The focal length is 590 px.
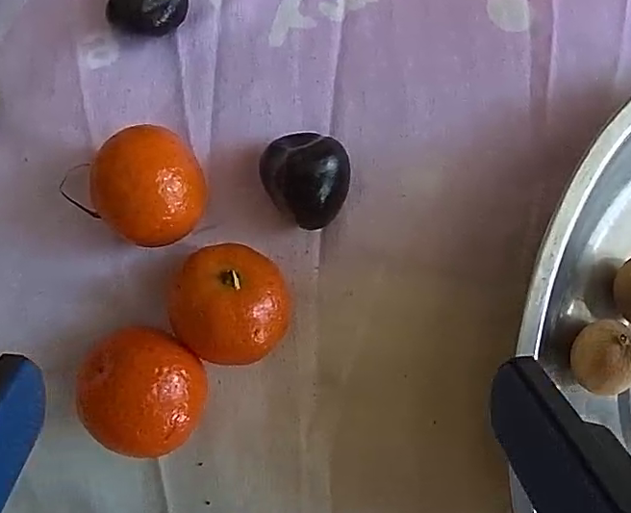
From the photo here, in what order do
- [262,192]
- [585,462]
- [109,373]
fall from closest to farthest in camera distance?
[585,462]
[109,373]
[262,192]

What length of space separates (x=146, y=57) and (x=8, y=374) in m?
0.12

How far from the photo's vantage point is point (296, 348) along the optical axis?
17.9 centimetres

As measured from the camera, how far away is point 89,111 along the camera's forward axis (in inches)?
6.60

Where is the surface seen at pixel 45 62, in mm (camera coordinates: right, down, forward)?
(-86, -61, 168)

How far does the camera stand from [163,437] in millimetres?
143

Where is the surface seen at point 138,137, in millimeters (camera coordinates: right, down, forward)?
(-45, -30, 146)

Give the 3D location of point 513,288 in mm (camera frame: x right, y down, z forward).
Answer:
(63, 11, 183)

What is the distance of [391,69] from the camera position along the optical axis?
18.8 cm

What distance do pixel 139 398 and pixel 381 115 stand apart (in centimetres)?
11.3

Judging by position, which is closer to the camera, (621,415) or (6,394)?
(6,394)

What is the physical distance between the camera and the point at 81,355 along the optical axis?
0.515ft

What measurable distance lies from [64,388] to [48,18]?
0.12 meters

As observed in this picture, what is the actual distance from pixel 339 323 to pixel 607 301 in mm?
92

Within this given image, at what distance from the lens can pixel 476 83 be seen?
188 millimetres

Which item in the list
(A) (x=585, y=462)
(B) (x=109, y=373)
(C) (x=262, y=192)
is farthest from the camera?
(C) (x=262, y=192)

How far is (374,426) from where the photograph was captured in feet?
0.59

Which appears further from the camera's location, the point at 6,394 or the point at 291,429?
the point at 291,429

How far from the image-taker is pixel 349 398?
17.9 centimetres

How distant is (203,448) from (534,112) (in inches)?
6.00

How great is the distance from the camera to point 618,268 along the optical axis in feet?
0.61

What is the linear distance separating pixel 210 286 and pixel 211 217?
33 millimetres

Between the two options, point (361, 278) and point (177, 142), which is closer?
point (177, 142)
